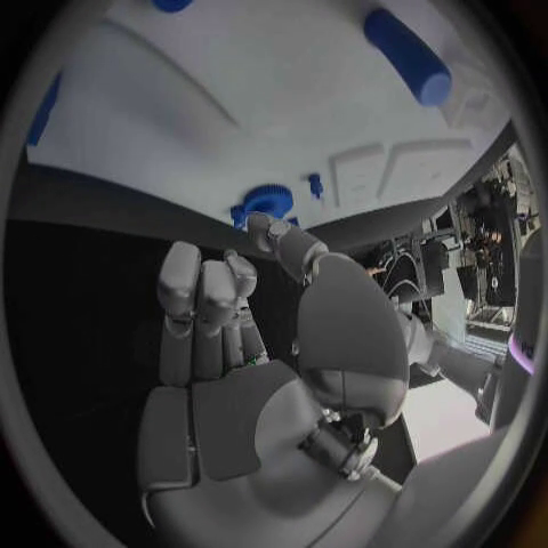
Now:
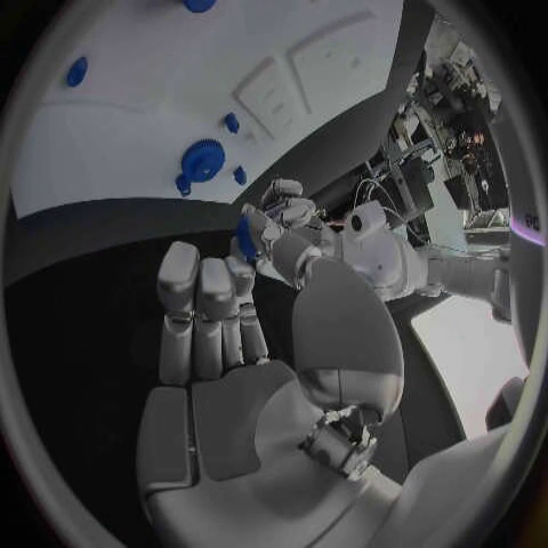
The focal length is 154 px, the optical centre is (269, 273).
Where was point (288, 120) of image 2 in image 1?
[358, 198]
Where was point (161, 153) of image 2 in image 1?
[230, 177]
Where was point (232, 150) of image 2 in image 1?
[299, 203]
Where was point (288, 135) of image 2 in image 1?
[350, 208]
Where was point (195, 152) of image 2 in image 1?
[265, 194]
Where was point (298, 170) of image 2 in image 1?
[339, 233]
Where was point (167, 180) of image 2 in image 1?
[222, 205]
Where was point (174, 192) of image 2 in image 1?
[225, 218]
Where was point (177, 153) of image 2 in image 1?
[246, 185]
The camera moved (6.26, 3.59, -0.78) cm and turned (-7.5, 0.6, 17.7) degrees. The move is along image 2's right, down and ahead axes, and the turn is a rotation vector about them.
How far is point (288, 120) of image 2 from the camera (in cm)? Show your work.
Same point in image 1: (358, 198)
Lens distortion: too large to triangulate
Depth ≈ 18.3 cm
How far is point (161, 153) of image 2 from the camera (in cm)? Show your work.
Same point in image 1: (230, 177)
Lens distortion: too large to triangulate
Depth ≈ 13.0 cm
